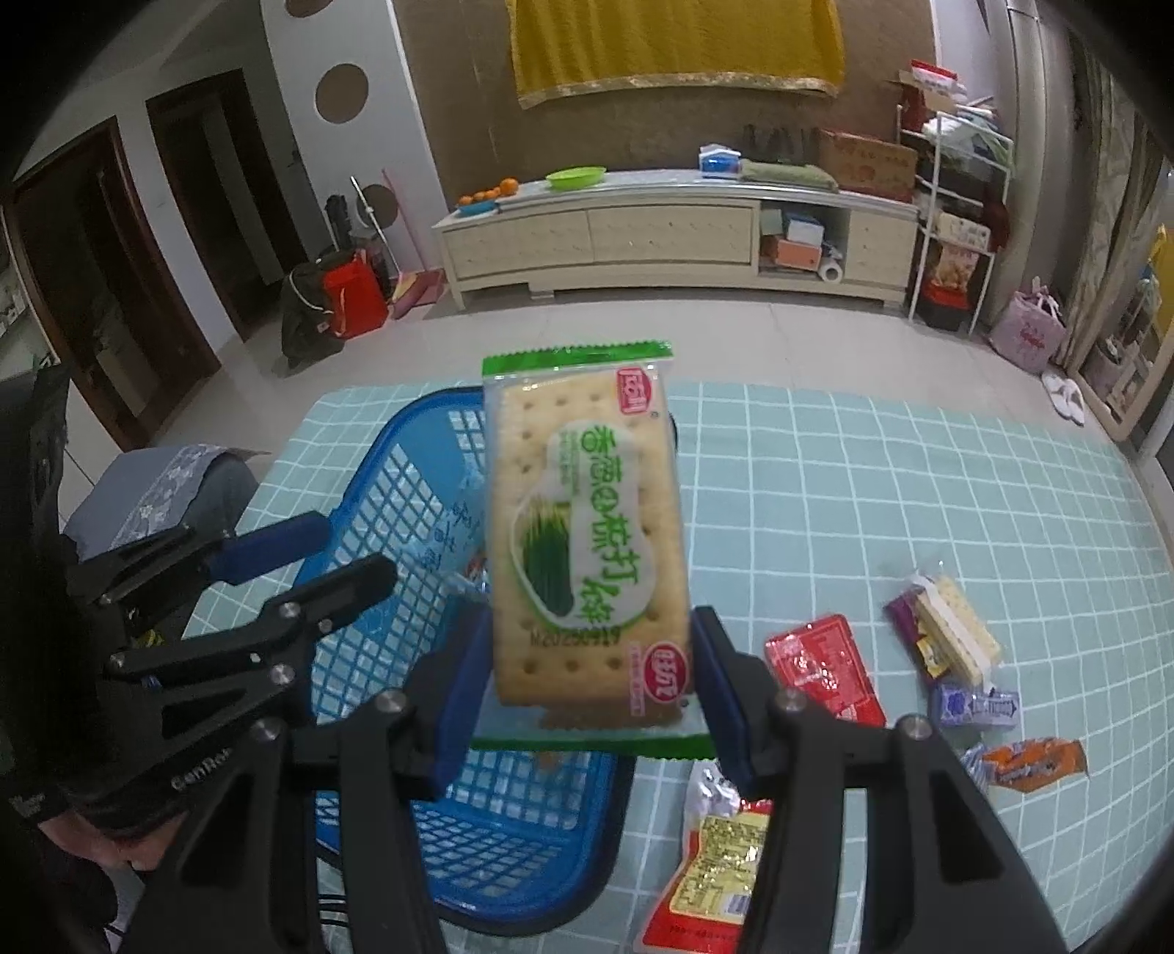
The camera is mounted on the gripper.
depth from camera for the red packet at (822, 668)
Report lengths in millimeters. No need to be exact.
It's about 226 millimetres away.
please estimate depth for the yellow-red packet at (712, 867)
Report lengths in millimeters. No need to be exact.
167 millimetres.
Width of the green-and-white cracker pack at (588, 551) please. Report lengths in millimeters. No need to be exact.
53 millimetres
